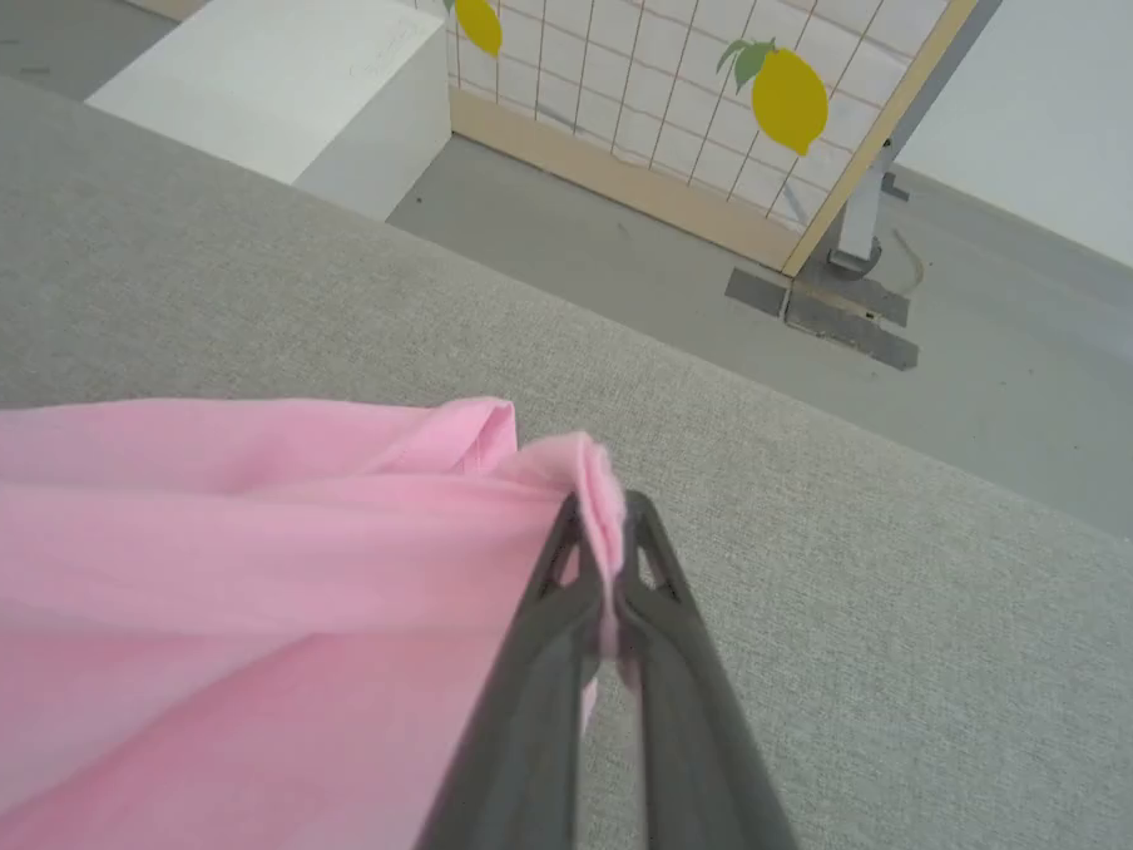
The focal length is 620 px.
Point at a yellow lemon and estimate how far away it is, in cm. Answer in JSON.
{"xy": [791, 95], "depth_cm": 59.7}
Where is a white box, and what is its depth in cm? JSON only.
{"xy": [285, 77], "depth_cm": 59.8}
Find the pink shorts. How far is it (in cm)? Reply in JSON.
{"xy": [161, 602], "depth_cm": 15.6}
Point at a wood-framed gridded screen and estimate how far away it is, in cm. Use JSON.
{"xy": [662, 77], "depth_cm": 63.0}
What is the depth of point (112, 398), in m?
0.210
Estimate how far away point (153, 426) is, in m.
0.191
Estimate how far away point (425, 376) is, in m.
0.240
